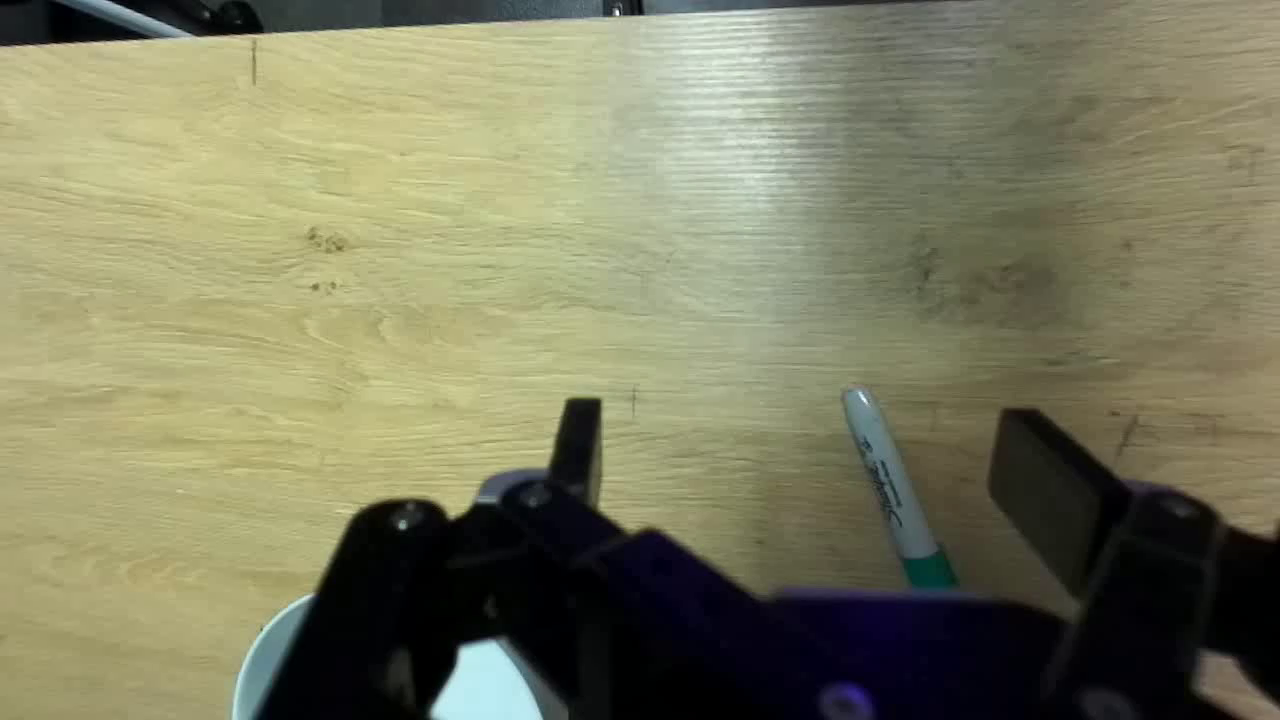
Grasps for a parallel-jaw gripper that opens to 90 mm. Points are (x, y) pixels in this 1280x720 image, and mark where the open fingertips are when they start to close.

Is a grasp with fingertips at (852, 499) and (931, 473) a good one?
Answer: Yes

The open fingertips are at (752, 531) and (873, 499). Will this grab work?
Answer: No

